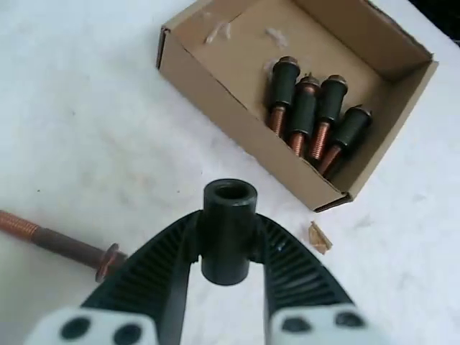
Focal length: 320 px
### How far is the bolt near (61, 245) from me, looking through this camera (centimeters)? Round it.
Somewhere near 18 cm.

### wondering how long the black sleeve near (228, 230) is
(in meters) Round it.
Around 0.04 m, longest side.

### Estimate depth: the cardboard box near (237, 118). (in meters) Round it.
The cardboard box near (237, 118) sits about 0.22 m away.

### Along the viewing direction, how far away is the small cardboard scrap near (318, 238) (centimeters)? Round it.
It's 23 cm away.

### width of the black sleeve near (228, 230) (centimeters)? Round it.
Around 2 cm across.

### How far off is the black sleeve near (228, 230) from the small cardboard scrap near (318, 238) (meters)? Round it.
It's about 0.13 m.

